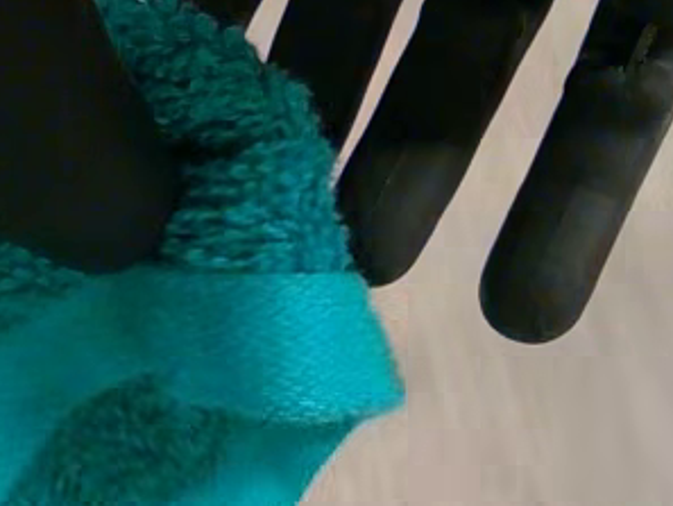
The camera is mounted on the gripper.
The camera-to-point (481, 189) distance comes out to 64.3 cm.
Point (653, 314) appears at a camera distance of 58.0 cm.
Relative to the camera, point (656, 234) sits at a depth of 59.6 cm.
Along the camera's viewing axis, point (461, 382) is 60.3 cm out.
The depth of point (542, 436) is 57.5 cm.
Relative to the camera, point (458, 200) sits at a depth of 64.6 cm.
